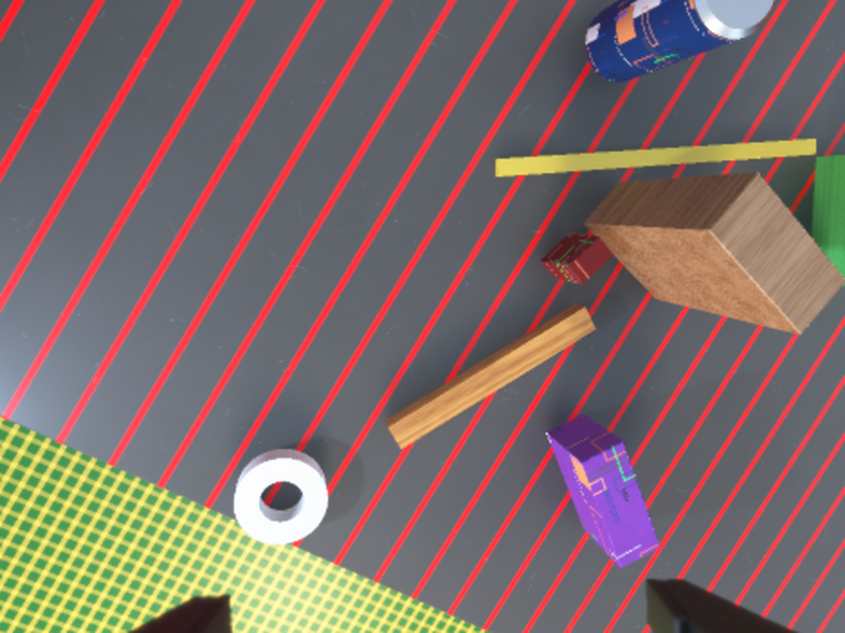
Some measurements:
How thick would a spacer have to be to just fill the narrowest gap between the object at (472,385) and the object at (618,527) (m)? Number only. 0.06
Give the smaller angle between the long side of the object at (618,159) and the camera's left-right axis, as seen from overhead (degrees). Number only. 5
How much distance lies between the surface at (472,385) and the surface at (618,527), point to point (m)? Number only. 0.15
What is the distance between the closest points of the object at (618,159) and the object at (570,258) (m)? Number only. 0.05
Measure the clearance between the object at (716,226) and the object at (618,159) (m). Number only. 0.01
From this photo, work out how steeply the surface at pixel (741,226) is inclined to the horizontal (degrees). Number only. 0
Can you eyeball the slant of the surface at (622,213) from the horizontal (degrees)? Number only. 90
